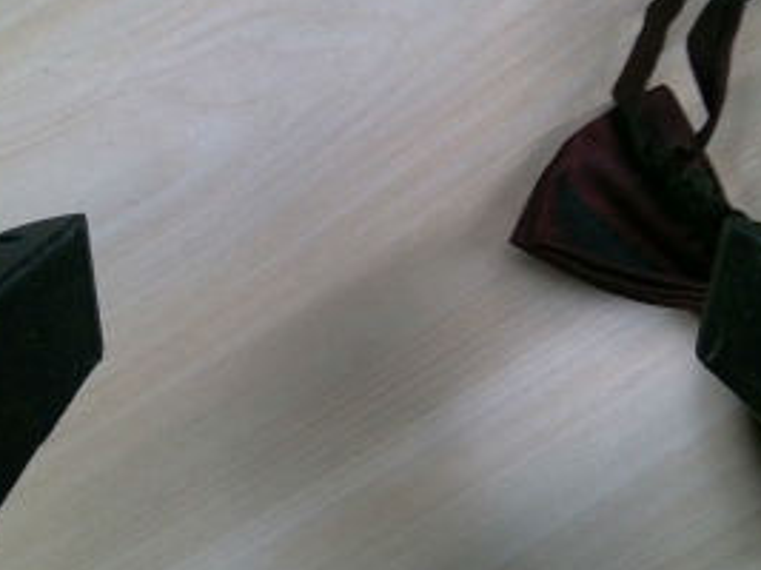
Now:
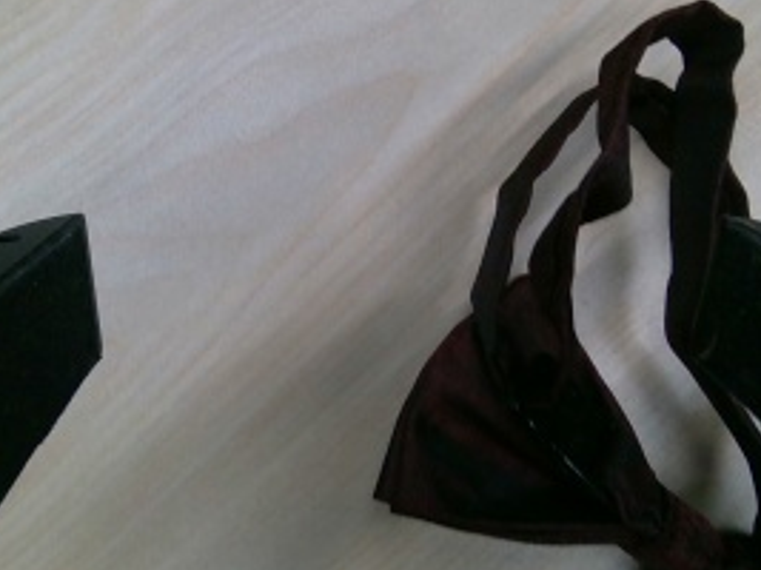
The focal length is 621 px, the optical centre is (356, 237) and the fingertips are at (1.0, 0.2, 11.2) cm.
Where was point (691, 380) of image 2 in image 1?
out of view
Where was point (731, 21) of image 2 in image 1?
out of view
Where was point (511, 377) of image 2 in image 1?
[649, 152]
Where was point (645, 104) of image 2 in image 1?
out of view
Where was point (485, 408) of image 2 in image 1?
[620, 178]
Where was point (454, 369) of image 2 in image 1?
[595, 142]
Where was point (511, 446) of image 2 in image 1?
[637, 221]
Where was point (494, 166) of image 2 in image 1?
out of view
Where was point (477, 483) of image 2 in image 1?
[604, 242]
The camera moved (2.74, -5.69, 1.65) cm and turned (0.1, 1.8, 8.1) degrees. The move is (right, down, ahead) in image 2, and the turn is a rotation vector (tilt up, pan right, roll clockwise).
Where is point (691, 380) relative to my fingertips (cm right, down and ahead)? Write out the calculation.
Same point in image 1: out of view, so can't triangulate
Depth by eye ≈ 14.3 cm
Right of the camera = (x - centre x) × depth / focal length = (691 - 356) × 14.3 / 621 = 7.7 cm
Down from the camera = (y - centre y) × depth / focal length = (380 - 237) × 14.3 / 621 = 3.3 cm
From the fingertips = (right, down, depth) - fingertips = (7.7, 3.3, 14.3) - (1.0, 0.2, 11.2) = (6.7, 3.1, 3.1) cm
Between the fingers? no
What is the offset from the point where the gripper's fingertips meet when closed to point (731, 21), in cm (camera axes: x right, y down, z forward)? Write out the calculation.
Same point in image 1: out of view, so can't triangulate
Depth by eye ≈ 12.4 cm
Right of the camera = (x - centre x) × depth / focal length = (731 - 356) × 12.4 / 621 = 7.5 cm
Down from the camera = (y - centre y) × depth / focal length = (21 - 237) × 12.4 / 621 = -4.3 cm
From the fingertips = (right, down, depth) - fingertips = (7.5, -4.3, 12.4) - (1.0, 0.2, 11.2) = (6.5, -4.5, 1.2) cm
Between the fingers? no
